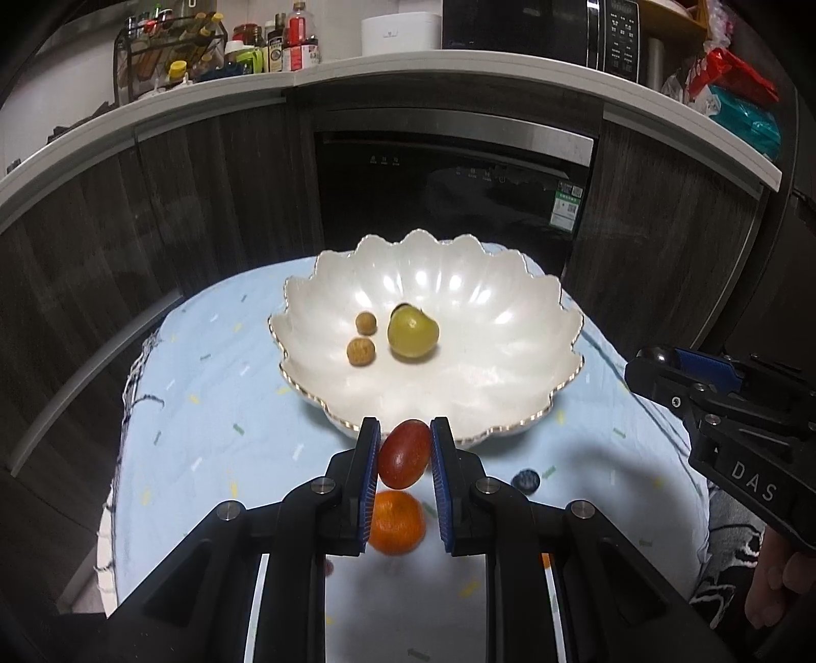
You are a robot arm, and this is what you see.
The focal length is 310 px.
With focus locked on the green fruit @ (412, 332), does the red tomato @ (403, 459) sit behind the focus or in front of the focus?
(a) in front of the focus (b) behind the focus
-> a
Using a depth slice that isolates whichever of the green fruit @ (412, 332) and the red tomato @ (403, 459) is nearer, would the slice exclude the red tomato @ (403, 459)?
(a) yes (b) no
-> b
